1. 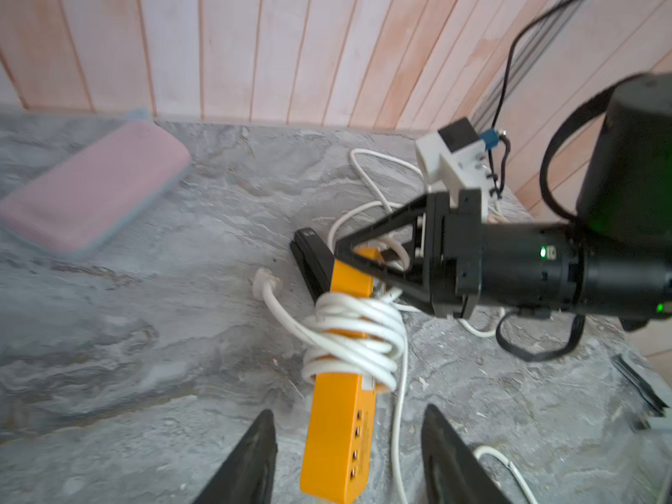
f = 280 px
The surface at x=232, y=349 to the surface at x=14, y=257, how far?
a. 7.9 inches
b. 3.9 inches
a.
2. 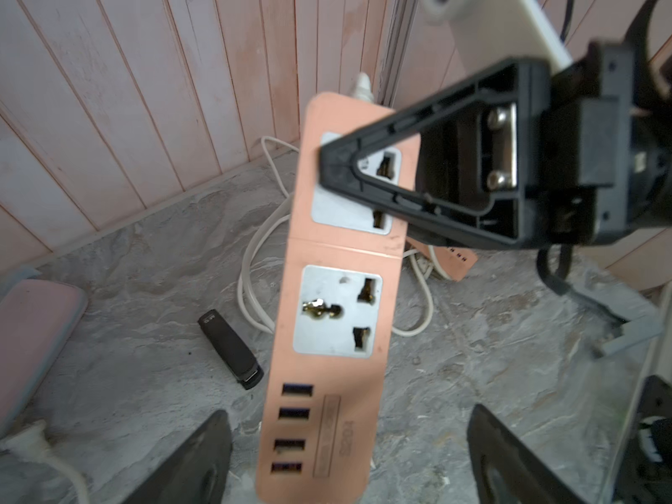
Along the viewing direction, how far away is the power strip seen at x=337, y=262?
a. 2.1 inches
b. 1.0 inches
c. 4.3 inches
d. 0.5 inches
c.
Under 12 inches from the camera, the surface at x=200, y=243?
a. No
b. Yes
a.
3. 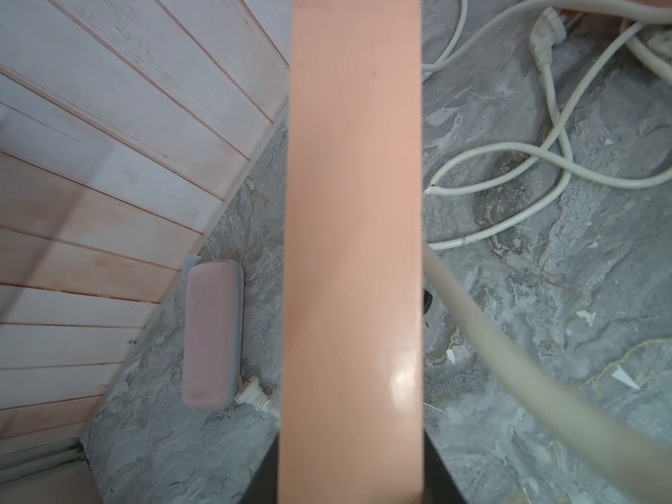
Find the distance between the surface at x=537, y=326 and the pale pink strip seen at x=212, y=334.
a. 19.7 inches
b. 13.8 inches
b.
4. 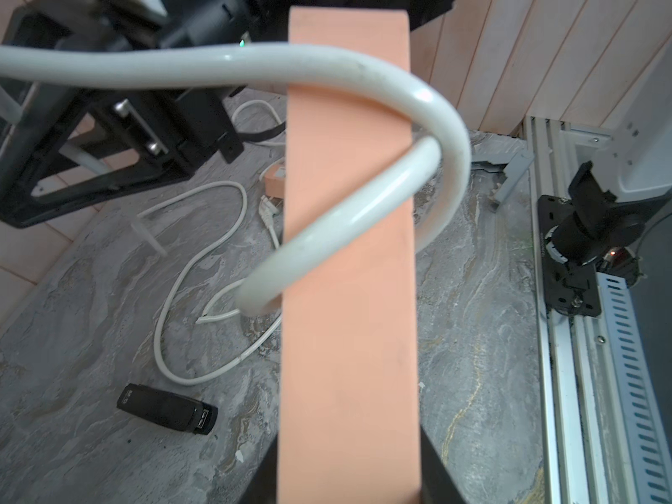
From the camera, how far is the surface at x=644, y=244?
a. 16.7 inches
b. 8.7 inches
a.
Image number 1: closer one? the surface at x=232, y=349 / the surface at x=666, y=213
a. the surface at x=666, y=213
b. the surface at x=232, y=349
a.
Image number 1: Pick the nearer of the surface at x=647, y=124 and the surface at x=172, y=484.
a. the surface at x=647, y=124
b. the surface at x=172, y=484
a.
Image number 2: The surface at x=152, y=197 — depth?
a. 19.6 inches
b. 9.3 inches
a.
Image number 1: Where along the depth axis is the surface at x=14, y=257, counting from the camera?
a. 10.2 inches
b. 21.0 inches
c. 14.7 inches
a.
